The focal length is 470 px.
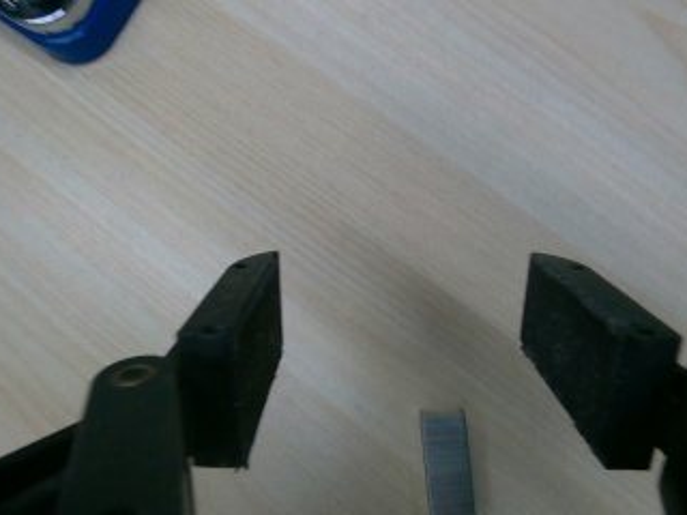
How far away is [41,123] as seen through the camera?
160mm

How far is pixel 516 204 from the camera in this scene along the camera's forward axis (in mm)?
137

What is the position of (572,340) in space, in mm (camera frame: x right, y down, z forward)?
(40, 14, 80)

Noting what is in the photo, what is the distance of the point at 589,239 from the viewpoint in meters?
0.133

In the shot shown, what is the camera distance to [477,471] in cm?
13.5

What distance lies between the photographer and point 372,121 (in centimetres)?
14.4

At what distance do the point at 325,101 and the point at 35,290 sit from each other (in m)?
0.114

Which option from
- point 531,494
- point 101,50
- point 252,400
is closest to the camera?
point 252,400

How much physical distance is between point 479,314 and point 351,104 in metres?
0.075

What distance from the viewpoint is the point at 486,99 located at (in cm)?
13.9

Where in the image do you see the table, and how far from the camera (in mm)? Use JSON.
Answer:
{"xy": [509, 129], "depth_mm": 138}

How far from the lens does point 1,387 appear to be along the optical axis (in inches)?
6.26

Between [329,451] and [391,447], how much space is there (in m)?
0.019

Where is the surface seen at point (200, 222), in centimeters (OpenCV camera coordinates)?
(-4.5, -1.1, 15.0)

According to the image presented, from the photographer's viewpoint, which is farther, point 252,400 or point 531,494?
point 531,494

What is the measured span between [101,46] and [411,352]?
13.9cm

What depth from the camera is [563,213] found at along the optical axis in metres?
0.135

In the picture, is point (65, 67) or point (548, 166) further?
point (65, 67)
